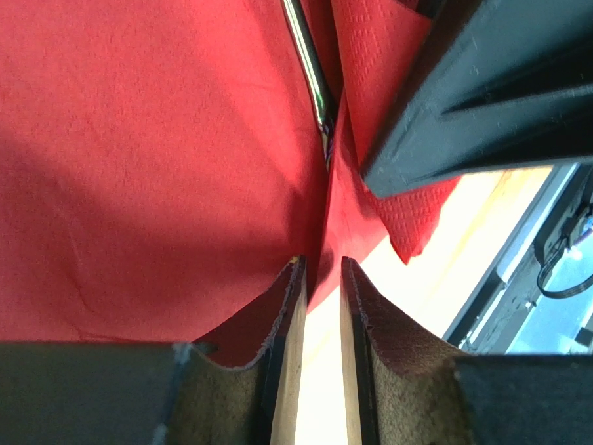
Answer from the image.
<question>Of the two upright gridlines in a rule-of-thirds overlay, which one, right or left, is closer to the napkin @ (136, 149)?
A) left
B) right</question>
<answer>A</answer>
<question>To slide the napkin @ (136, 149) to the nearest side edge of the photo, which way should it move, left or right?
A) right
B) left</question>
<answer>B</answer>
